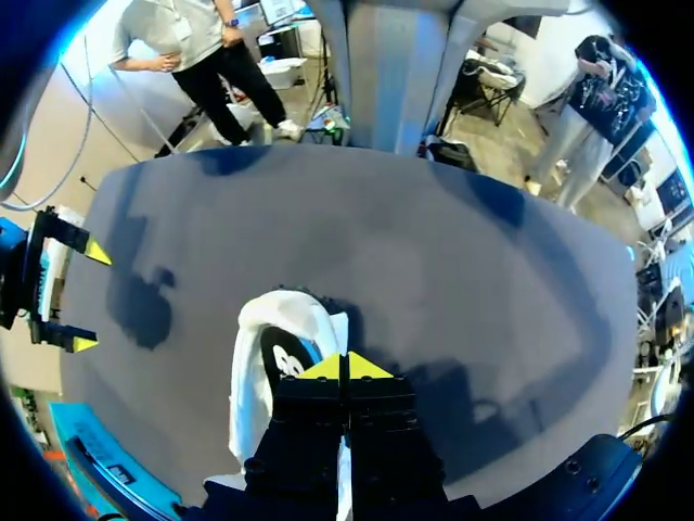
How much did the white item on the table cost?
The photo doesn't show its price, so I can't tell.
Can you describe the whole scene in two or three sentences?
A dark gripper with yellow tips reaches over a grey tabletop toward a white, shoe-like item with a dark inside. Another yellow-tipped gripper is at the left edge. Two people stand beyond the table in a cluttered room.
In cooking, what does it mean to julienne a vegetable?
Cut it into thin matchsticks
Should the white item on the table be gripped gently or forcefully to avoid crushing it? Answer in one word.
Gently
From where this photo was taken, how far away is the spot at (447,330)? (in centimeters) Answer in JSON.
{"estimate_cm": 23.5}
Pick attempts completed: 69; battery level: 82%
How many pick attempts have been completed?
69 pick attempts
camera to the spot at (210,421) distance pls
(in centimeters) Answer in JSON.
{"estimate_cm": 20.7}
